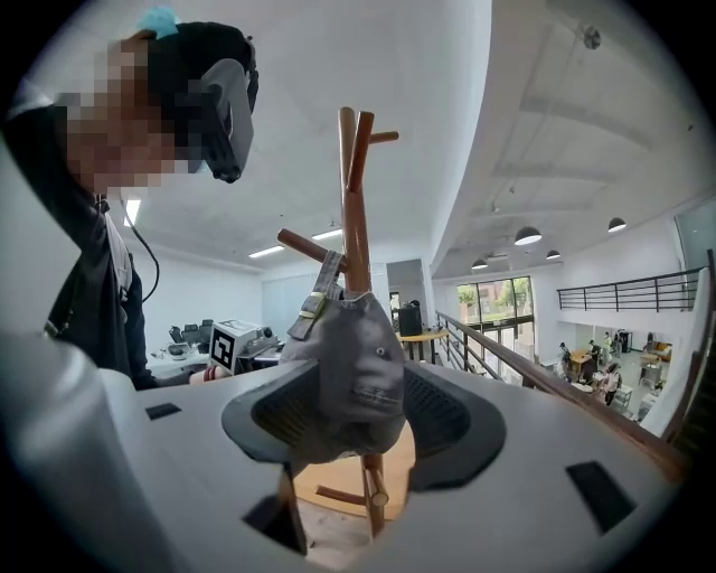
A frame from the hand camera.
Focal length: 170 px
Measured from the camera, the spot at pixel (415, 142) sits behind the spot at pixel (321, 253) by 6.1 feet.
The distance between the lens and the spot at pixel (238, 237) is 14.1 feet.
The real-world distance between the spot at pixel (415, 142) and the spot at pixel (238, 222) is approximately 13.8 feet.
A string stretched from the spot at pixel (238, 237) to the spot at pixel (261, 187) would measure 7.7 feet.
